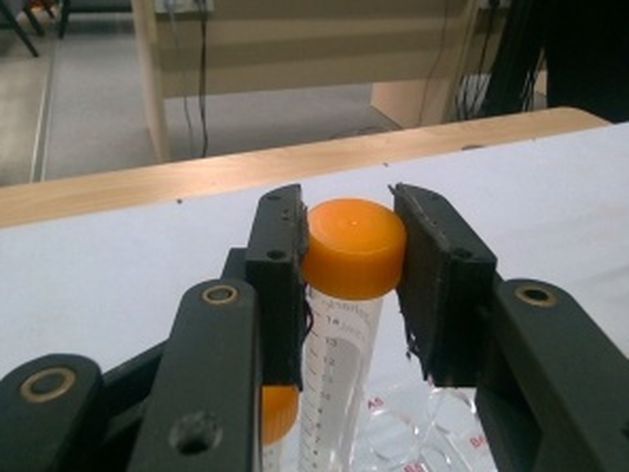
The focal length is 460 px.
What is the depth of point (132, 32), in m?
3.56
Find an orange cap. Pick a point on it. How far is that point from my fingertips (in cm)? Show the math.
Where the fingertips would meet: pixel (339, 248), depth ≈ 11.4 cm
Orange cap: pixel (354, 248), depth ≈ 8.6 cm
Forward = object depth - fingertip depth = 8.6 - 11.4 = -2.8 cm
Right of the fingertips ≈ 0.1 cm
Down from the fingertips ≈ -0.2 cm
Total distance = √(forward² + right² + down²) = √((-2.8)² + 0.1² + (-0.2)²) = 2.8 cm
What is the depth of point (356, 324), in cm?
9.0
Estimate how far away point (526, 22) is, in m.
1.38
